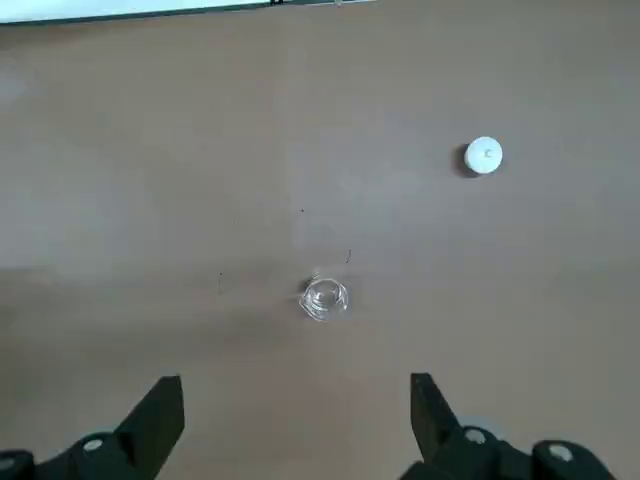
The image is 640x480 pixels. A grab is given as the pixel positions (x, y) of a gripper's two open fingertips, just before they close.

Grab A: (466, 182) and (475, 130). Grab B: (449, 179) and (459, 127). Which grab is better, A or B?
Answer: A

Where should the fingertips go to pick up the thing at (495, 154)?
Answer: [[469, 135], [487, 179]]

